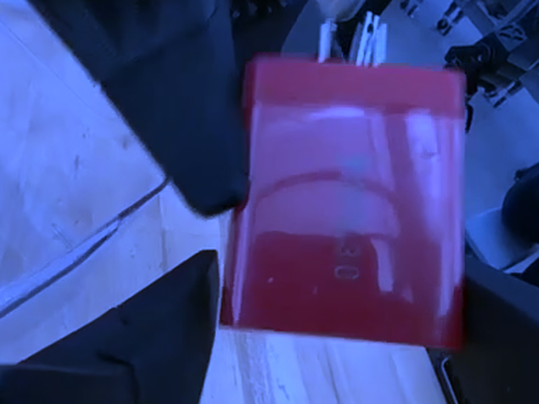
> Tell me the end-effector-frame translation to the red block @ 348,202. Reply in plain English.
To get to the red block @ 348,202: 0.2 in right, 0.8 in up and 0.4 in back.
